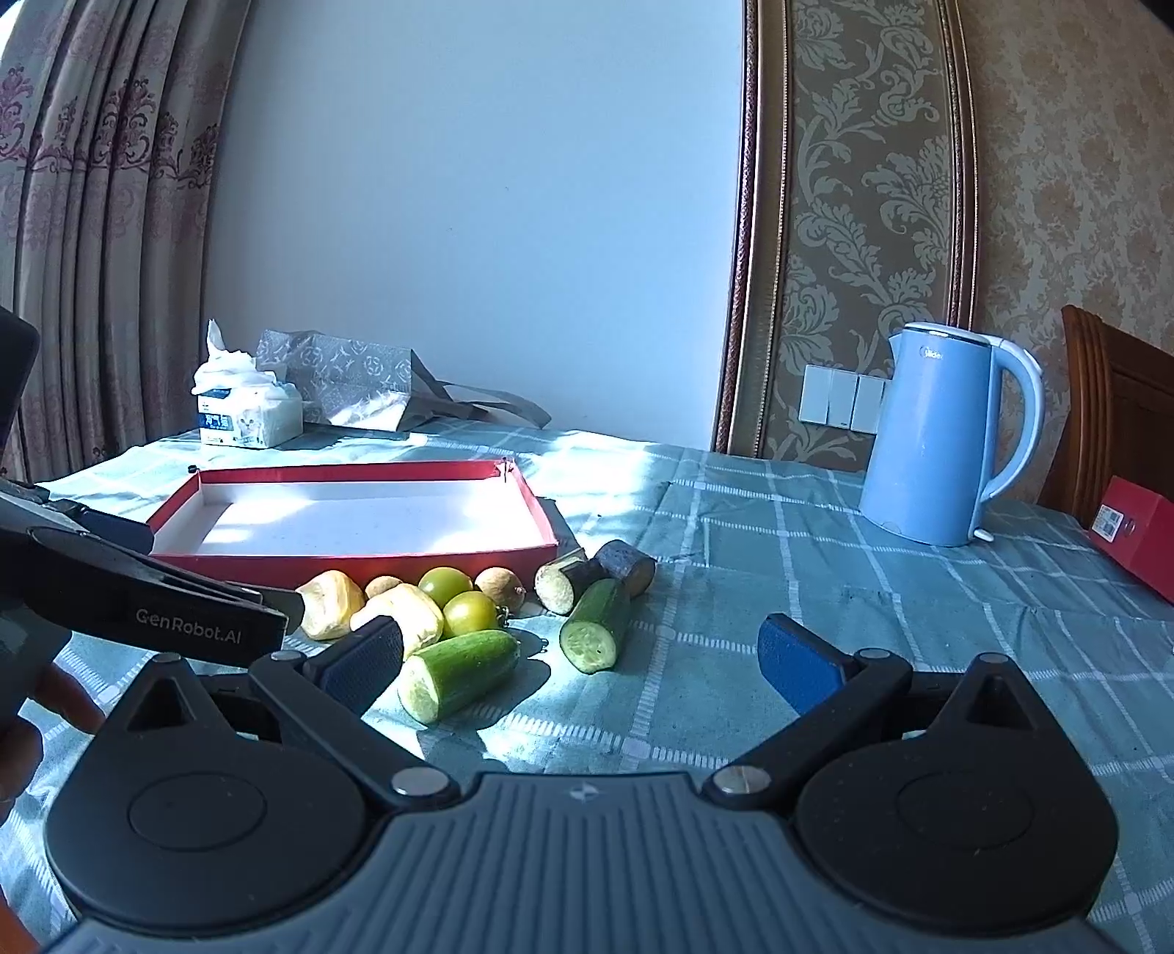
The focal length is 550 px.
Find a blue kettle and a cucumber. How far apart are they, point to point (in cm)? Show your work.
Blue kettle: at (927, 481), depth ≈ 50.2 cm
Cucumber: at (593, 634), depth ≈ 28.9 cm
Offset in the image plane ≈ 37.1 cm
Depth offset = 50.2 - 28.9 = 21.3 cm
Total distance = sqrt(offset in the image plane^2 + depth offset^2) = sqrt(37.1^2 + 21.3^2) = 42.8 cm
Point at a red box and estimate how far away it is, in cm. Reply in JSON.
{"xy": [250, 525], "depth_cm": 41.3}
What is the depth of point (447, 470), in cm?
52.3
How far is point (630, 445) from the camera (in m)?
0.771
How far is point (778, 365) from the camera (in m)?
0.796
